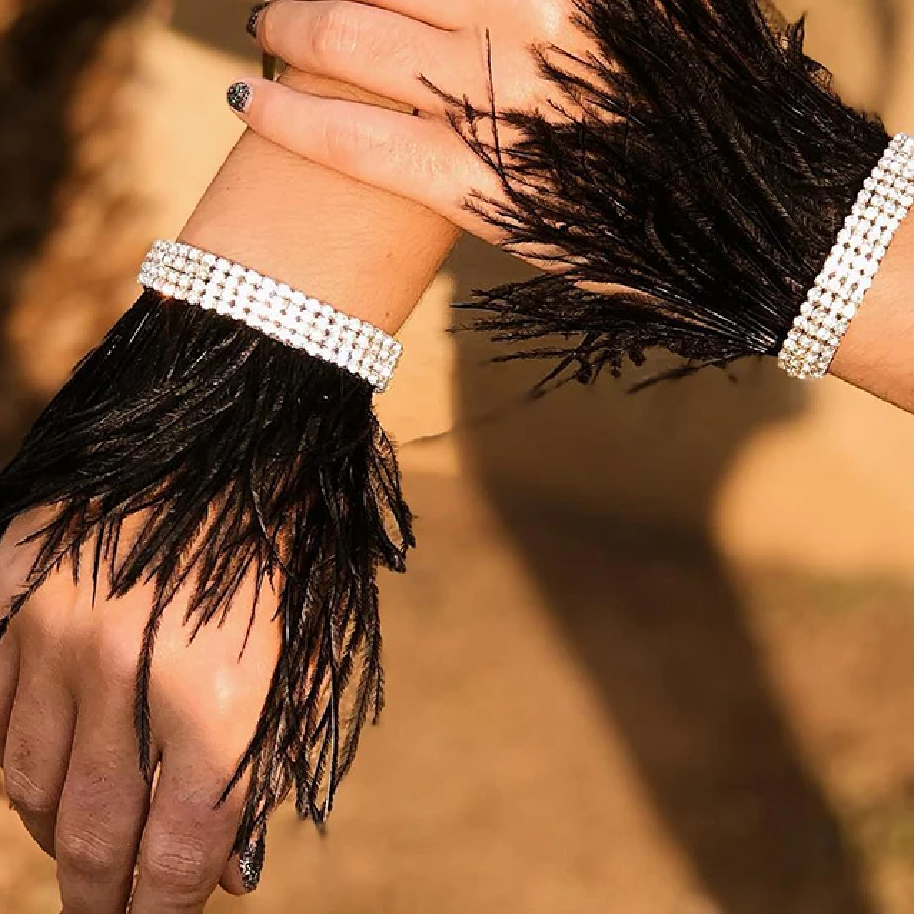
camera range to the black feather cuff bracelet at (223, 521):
19.7 in
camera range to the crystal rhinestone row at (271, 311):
19.7 in
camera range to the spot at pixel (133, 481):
19.7 in
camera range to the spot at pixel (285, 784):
19.9 in
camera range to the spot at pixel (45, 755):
20.1 in
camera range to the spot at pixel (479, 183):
20.0 in
